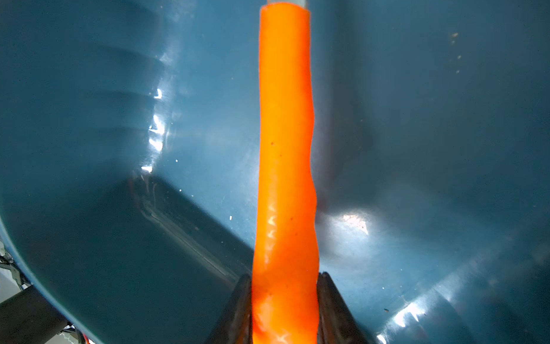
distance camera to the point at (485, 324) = 3.6 in
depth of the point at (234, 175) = 5.4 in
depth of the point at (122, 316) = 4.5 in
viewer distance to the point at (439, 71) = 3.4 in
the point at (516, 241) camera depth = 3.6 in
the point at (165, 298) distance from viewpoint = 5.1 in
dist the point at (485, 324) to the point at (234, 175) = 5.9 in
